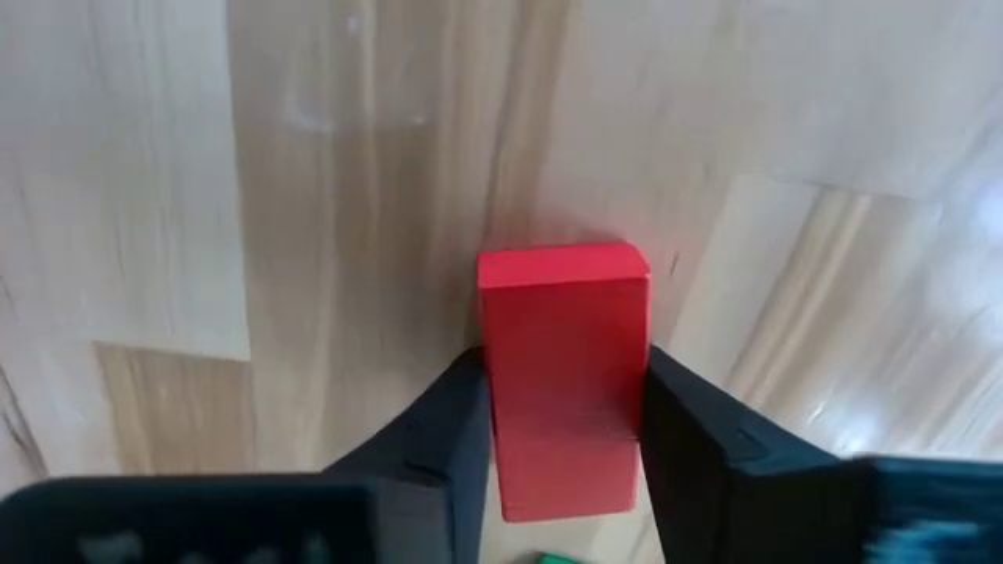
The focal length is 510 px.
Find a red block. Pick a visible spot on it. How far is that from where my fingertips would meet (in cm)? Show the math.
Where the fingertips would meet: at (560, 370), depth ≈ 10.9 cm
Red block: at (566, 295), depth ≈ 8.5 cm
Forward = object depth - fingertip depth = 8.5 - 10.9 = -2.4 cm
Right of the fingertips ≈ -0.1 cm
Down from the fingertips ≈ -1.7 cm
Distance = √(forward² + right² + down²) = √((-2.4)² + (-0.1)² + (-1.7)²) = 2.9 cm
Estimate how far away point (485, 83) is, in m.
0.080
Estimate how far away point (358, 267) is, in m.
0.095
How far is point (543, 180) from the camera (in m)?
0.088
